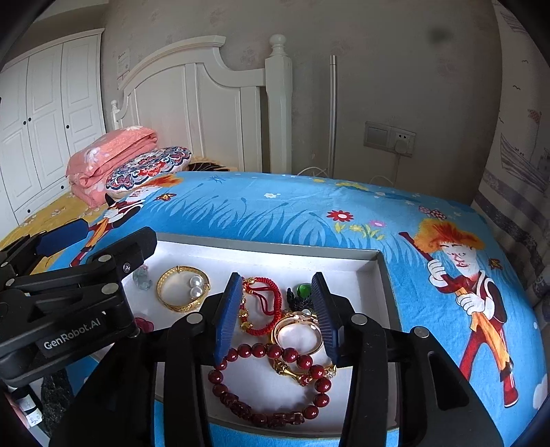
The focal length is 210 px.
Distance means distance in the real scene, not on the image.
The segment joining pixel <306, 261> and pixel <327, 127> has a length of 60.9 cm.
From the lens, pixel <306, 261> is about 21.9 cm away.
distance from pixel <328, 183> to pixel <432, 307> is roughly 29.7 cm
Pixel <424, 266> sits 21.9 cm from the camera.
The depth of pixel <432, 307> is 17.0 cm.
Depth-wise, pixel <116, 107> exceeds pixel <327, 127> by 48.9 cm.
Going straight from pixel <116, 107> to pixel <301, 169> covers 164.7 cm.
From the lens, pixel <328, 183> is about 40.3 cm away.
